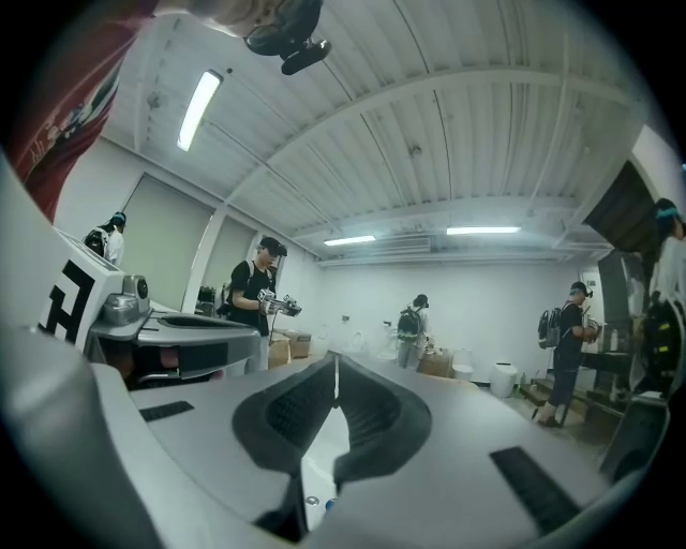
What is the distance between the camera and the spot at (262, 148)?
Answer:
Around 165.9 centimetres
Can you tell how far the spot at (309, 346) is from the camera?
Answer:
Around 338.4 centimetres
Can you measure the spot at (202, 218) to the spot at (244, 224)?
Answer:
Around 88.5 centimetres
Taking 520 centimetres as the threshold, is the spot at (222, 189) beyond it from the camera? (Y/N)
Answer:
N
